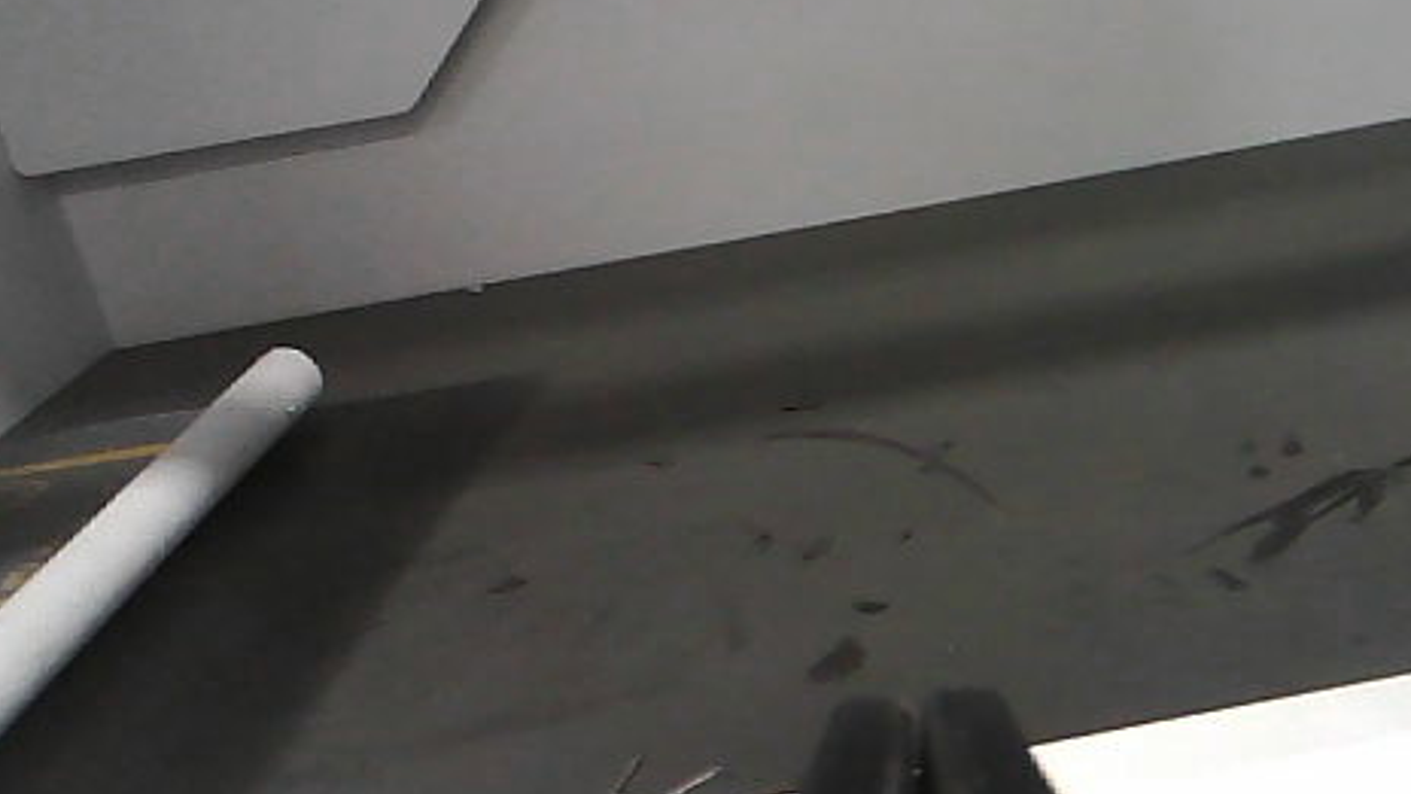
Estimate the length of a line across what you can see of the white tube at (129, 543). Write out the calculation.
True span ~ 3.0 cm
Edge pixels: (99, 515), (154, 567)
Span in the image = sqrt((154 - 99)**2 + (567 - 515)**2) = 76 px
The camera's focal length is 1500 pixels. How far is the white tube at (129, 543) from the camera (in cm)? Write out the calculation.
Depth = focal length * true span / span in the image = 1500 * 3.0 / 76 = 59.2 cm
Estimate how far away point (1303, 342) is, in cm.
71.4
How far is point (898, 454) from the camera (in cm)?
66.2
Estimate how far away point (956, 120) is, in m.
1.07
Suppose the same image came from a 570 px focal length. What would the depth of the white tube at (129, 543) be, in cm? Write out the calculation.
Depth = focal length * true span / span in the image = 570 * 3.0 / 76 = 22.5 cm
